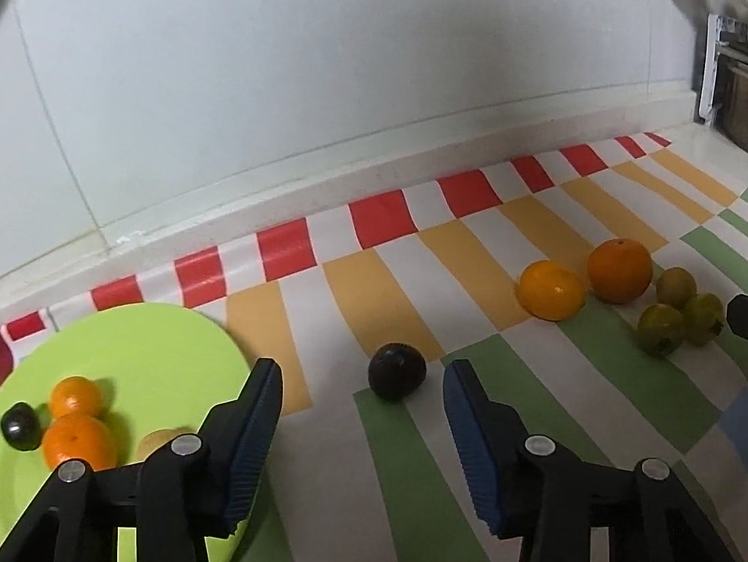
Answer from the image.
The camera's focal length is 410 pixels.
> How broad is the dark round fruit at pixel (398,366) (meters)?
It measures about 0.028 m.
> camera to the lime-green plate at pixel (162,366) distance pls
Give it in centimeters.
Depth: 21.0 cm.
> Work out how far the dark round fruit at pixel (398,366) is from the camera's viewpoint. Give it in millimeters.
Depth: 180 mm.
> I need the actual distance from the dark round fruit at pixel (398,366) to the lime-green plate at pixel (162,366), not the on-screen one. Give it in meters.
Approximately 0.136 m.
